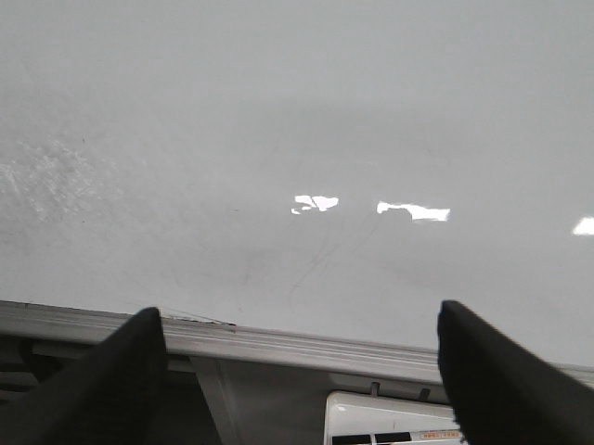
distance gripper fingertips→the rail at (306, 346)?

Approximately 0.153m.

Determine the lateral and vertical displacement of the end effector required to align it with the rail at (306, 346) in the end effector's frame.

Right 0.004m, down 0.094m.

